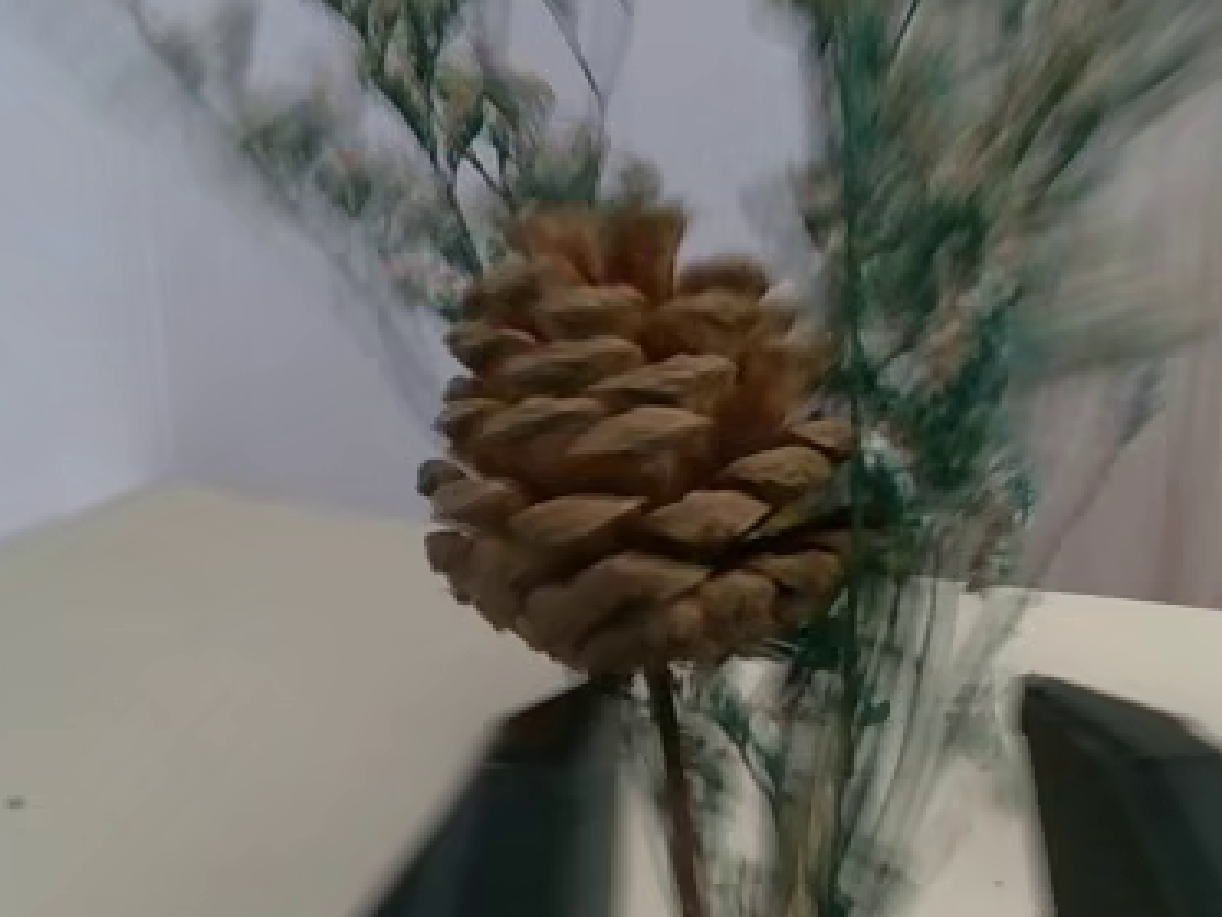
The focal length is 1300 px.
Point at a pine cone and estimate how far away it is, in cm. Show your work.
Pixel: (632, 488)
Endpoints: (448, 442), (849, 442)
Span in pixels = 849 - 448 = 401 px
True span ≈ 3.5 cm
Distance = focal length · true span / span in pixels = 1300 · 3.5 / 401 = 11.3 cm
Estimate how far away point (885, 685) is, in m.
0.121
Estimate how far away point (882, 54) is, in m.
0.110
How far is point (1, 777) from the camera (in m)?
0.480
